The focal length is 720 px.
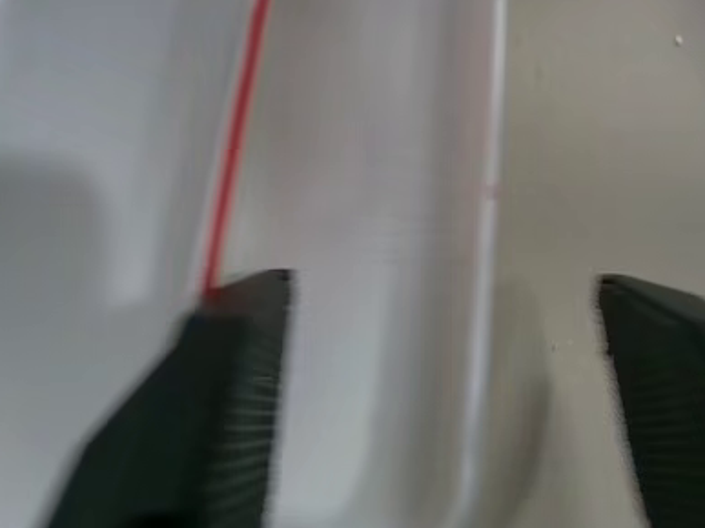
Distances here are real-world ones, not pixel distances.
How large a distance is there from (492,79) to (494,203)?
2.3 cm

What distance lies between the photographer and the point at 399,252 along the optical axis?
0.12m

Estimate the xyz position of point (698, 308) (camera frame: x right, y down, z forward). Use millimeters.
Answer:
(41, 5, 82)

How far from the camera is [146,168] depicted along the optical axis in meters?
0.12

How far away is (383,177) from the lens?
12.1cm

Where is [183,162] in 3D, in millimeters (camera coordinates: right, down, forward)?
(-28, -17, 121)

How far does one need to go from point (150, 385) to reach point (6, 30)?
0.280ft

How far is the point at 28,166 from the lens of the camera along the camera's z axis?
0.12m

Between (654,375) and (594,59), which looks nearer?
(654,375)

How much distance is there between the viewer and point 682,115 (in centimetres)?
12.4

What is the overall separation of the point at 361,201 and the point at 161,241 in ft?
0.11

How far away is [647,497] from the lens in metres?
0.09

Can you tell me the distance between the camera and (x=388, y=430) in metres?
0.11

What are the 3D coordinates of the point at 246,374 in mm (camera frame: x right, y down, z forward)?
(-11, 11, 76)

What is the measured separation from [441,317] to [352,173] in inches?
1.12

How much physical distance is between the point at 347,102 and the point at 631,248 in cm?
5.4

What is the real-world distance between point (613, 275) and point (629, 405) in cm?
2.1

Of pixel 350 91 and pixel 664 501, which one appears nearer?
pixel 664 501

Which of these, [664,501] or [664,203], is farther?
[664,203]

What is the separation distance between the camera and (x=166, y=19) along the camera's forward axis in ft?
0.42

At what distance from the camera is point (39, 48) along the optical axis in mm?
126
